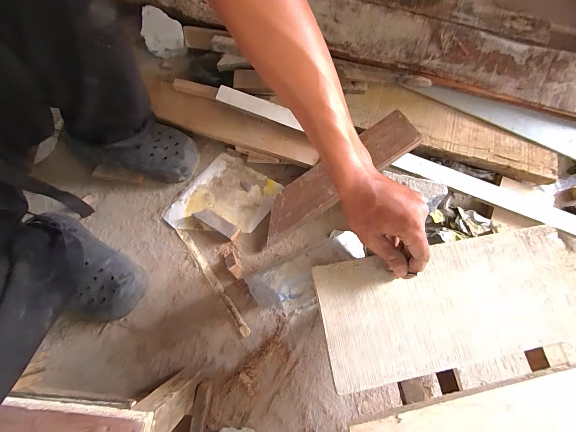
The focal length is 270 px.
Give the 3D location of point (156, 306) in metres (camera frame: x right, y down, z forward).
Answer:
(-0.263, 0.182, 0.540)

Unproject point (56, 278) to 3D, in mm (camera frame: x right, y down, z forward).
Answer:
(-343, 92, 400)

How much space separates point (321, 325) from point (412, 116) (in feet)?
1.58

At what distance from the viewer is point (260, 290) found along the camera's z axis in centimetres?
45.5

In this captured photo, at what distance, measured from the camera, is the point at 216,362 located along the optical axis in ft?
1.66

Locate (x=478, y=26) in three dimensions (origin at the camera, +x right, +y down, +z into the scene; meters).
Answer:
(0.409, -0.407, 0.580)

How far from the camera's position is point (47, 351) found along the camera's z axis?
0.51m

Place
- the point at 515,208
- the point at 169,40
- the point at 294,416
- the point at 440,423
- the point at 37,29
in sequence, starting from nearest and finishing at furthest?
the point at 37,29 → the point at 440,423 → the point at 294,416 → the point at 515,208 → the point at 169,40

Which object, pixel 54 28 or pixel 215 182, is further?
pixel 215 182

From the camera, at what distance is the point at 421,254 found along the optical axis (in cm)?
28.3

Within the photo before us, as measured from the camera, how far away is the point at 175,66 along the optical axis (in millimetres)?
698

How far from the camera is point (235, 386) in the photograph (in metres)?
0.49

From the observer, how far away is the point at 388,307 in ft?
1.08

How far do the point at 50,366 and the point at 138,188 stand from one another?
0.38m

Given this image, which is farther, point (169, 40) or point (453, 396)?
point (169, 40)

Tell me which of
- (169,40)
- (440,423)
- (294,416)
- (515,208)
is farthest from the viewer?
(169,40)

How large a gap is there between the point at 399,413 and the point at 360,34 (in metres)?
0.68

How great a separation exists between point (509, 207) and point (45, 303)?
801mm

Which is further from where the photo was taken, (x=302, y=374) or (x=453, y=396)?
(x=302, y=374)

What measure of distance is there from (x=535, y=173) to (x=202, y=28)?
0.80 m

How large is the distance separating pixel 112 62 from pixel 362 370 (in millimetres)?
460

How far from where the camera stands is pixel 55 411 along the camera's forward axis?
0.30 metres

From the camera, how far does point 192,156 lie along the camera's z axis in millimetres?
556
